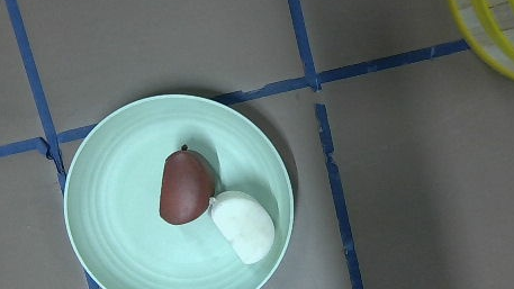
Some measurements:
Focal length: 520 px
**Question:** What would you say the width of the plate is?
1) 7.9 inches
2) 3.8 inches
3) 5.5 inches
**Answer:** 1

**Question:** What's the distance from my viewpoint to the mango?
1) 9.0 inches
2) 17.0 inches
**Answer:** 2

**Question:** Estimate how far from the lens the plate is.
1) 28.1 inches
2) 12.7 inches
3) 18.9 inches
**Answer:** 3

